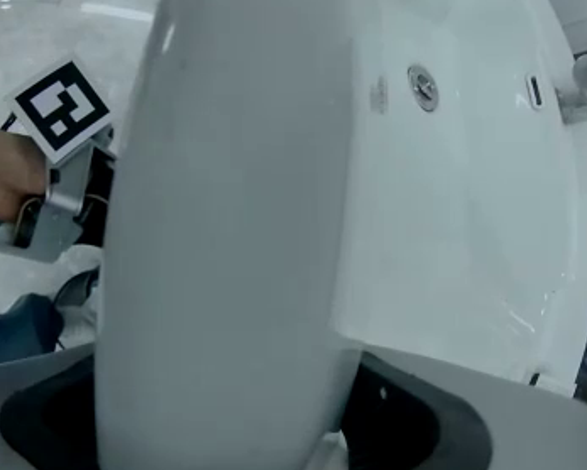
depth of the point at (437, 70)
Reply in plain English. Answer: Seen from the camera, the point at (437, 70) lies at a depth of 12.8 in.
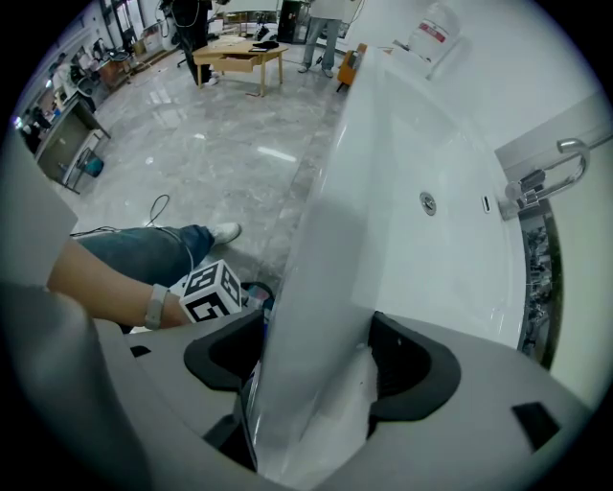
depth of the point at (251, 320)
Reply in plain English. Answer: Seen from the camera, the point at (251, 320) lies at a depth of 2.7 in.
